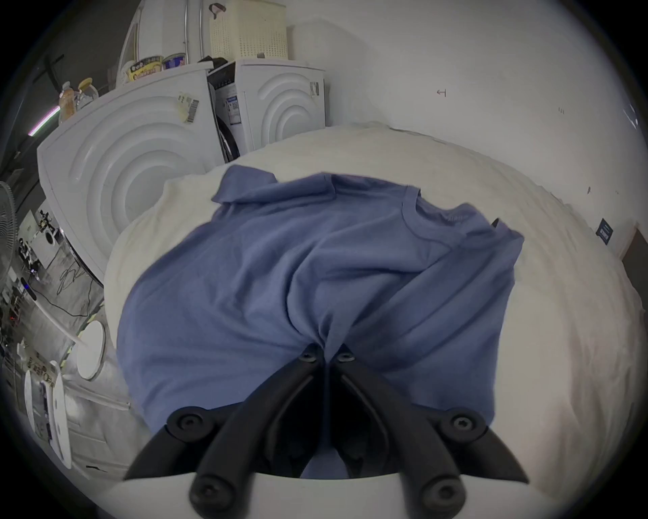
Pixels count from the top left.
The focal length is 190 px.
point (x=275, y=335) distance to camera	0.125 m
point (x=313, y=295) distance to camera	0.141 m
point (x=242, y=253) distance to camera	0.180 m
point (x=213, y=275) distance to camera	0.163 m
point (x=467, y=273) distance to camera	0.147 m
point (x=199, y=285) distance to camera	0.155 m
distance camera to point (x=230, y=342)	0.122 m
